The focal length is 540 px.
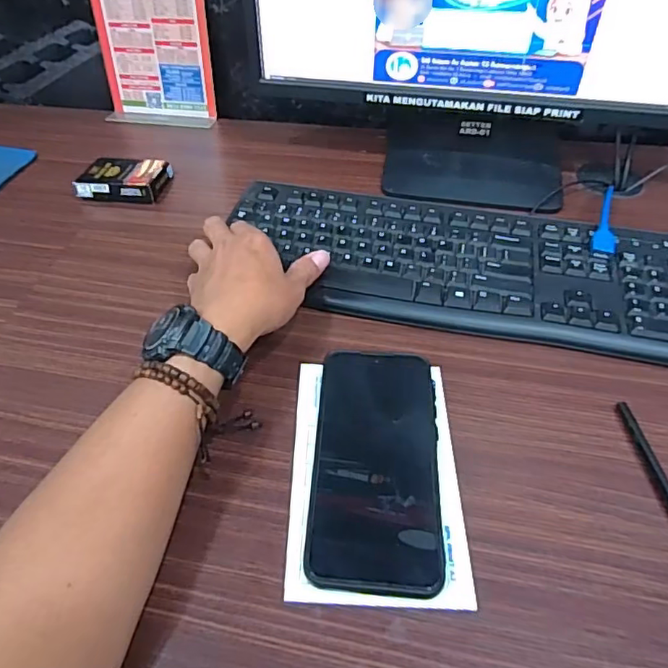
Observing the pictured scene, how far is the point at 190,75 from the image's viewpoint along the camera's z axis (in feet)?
2.192

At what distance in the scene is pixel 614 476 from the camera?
0.380 m

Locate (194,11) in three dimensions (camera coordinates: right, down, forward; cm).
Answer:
(-17.3, -39.9, 61.1)

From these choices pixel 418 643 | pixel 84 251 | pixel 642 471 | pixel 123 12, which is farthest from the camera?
pixel 123 12

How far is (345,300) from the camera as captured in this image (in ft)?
1.504

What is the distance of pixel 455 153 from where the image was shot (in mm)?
599

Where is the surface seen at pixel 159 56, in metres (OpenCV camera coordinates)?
(-0.231, -0.367, 0.658)

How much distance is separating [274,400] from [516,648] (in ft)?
0.673

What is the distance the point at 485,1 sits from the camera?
1.543 feet

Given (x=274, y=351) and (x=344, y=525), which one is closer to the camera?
(x=344, y=525)

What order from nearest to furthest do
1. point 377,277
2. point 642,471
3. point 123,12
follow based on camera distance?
point 642,471 → point 377,277 → point 123,12

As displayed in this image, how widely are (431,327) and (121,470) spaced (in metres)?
0.268

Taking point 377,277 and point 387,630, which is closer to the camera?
point 387,630

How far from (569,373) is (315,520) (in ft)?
0.725

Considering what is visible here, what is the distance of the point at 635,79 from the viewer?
501mm

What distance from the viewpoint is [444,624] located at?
32.2 cm

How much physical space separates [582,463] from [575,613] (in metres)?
0.095

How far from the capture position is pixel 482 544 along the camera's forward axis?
1.146 ft

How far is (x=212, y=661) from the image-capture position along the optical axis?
0.313 meters

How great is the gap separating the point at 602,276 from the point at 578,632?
27.3 cm

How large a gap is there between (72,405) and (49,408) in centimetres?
1.7

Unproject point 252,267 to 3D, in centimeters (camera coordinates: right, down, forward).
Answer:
(-6.1, -5.2, 39.3)

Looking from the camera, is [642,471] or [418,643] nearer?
[418,643]
